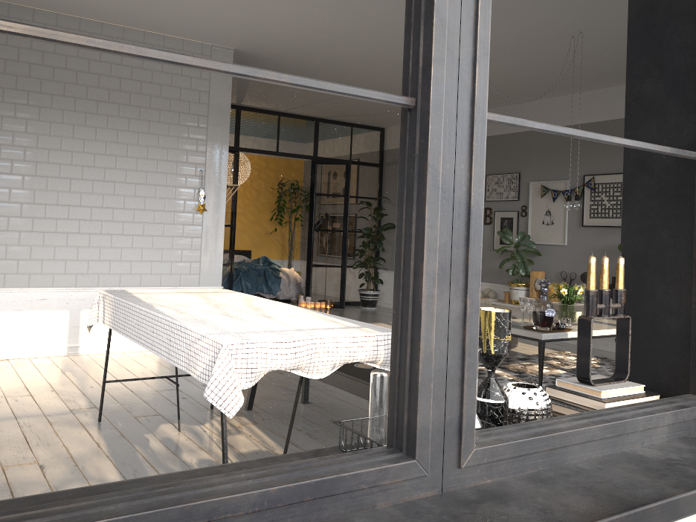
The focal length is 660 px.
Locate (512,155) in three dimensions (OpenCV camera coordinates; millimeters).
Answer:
(2193, -1402, 8722)

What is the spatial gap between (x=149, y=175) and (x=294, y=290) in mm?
4838

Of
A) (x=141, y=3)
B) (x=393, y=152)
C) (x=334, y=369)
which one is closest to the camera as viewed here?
(x=334, y=369)

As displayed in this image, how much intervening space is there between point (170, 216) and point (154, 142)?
2.34 ft

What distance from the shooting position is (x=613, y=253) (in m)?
7.49

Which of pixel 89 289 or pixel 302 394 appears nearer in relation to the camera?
pixel 302 394

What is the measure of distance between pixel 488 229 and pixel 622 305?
7.65 meters

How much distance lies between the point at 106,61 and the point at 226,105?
1.21 meters

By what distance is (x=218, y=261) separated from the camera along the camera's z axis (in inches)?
258

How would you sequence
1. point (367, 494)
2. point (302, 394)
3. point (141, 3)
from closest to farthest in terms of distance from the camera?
point (367, 494), point (302, 394), point (141, 3)

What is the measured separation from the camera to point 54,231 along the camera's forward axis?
18.6 ft

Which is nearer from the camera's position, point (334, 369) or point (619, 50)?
point (334, 369)

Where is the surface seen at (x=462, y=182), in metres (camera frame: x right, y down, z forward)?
(0.18, -0.12, 1.04)

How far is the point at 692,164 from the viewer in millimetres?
1603

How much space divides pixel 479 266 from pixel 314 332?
168cm

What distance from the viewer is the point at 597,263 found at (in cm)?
767

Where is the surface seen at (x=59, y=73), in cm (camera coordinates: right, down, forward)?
(-252, -164, 560)

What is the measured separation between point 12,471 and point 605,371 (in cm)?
502

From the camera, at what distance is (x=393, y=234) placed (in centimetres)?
1083

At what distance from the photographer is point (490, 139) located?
29.7 feet

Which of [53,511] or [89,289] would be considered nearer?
[53,511]

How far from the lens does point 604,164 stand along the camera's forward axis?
24.8 ft

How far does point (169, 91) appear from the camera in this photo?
6152mm
